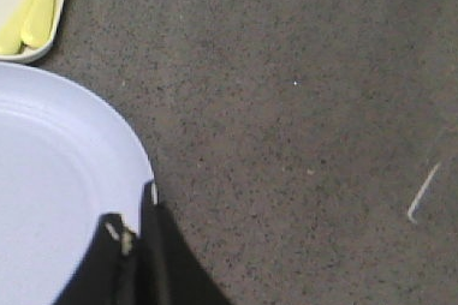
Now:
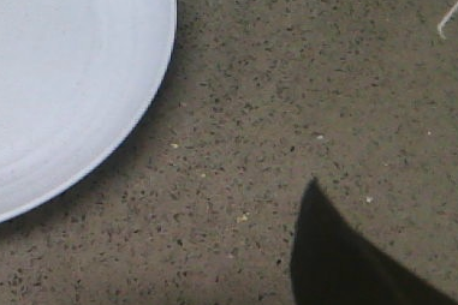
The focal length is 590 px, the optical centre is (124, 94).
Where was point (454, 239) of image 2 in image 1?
out of view
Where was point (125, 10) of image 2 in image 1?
[114, 201]
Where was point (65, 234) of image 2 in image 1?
out of view
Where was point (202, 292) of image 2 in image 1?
out of view
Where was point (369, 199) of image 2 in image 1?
out of view
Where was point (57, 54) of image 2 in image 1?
[56, 240]
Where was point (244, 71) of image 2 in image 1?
[217, 253]
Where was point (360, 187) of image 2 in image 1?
out of view
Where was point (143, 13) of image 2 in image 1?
[129, 203]
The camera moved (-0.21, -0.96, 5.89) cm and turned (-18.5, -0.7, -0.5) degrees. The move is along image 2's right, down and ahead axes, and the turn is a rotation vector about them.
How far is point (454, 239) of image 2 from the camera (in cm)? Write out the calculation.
In image 1: out of view, so can't triangulate
Estimated depth ≈ 25.9 cm
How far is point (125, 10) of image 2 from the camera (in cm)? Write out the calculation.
In image 1: (114, 201)
Lens distortion: small
With the camera's turn undone = (114, 201) rotated by (18.5, 0.7, 0.5) degrees = (121, 9)
Shift in x = 121 - 125 = -4 px, too small to triangulate
Estimated depth ≈ 29.5 cm
